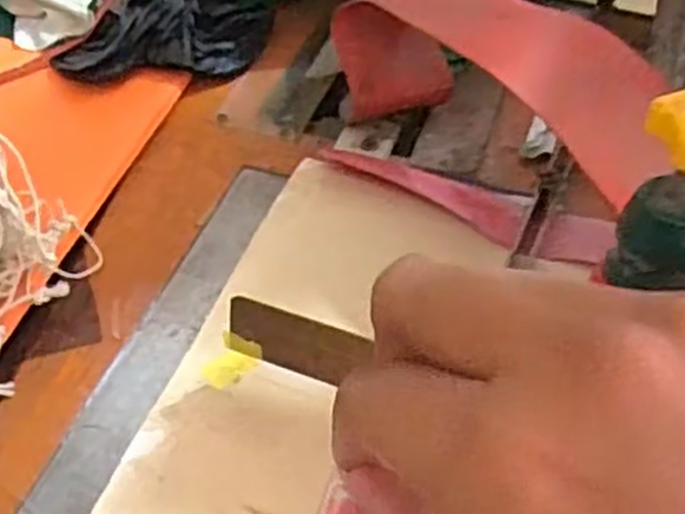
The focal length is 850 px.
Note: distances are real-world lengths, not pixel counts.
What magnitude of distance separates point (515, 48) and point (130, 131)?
296 mm

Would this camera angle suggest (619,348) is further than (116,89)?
No

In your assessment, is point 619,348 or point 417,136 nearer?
point 619,348

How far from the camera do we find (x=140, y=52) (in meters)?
0.69

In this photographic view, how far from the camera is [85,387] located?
49.5cm

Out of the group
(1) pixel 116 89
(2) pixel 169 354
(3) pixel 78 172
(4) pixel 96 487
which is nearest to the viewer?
(4) pixel 96 487

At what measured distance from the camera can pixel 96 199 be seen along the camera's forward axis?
598 mm

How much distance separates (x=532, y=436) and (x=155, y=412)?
0.36 meters

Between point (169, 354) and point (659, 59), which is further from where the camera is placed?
point (659, 59)

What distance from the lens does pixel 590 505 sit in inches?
5.80

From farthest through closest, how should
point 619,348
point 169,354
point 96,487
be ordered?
point 169,354, point 96,487, point 619,348

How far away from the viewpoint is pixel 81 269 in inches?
22.02

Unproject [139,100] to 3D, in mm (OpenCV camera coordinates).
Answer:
(-164, -125, 682)

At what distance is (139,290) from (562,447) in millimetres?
441

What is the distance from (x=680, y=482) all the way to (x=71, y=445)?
1.282 feet

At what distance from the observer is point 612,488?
0.485ft

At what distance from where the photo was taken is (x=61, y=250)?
55.9 cm

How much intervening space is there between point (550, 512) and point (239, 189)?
0.50 m

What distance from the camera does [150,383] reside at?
1.628 ft

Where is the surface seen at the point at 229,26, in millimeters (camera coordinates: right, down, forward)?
(-96, -191, 721)

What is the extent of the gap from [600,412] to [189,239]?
1.537ft

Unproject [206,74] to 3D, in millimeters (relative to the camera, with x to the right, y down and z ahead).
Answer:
(-116, -154, 727)

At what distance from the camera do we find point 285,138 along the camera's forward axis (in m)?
0.67
